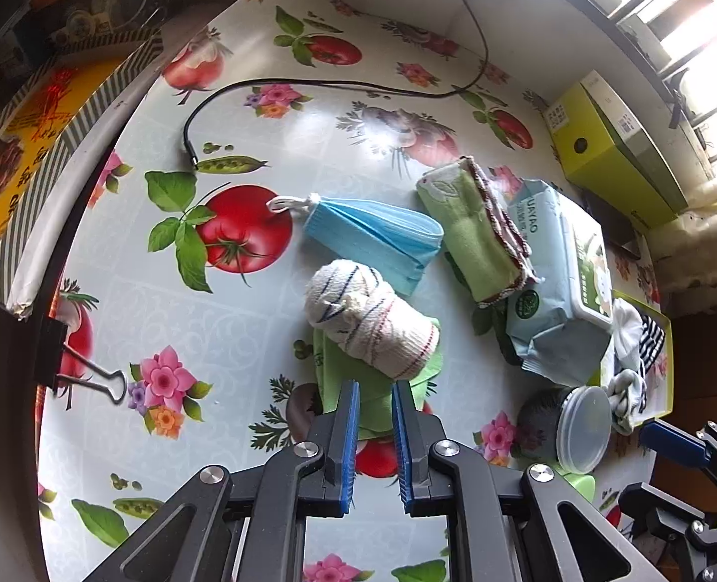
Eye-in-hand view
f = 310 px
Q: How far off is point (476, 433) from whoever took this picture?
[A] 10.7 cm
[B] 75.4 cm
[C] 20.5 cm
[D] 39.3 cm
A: C
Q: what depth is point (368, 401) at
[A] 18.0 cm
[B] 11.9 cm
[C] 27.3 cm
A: A
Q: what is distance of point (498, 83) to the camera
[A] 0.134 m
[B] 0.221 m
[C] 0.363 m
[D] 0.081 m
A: C
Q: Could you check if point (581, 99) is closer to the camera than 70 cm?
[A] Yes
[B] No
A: A
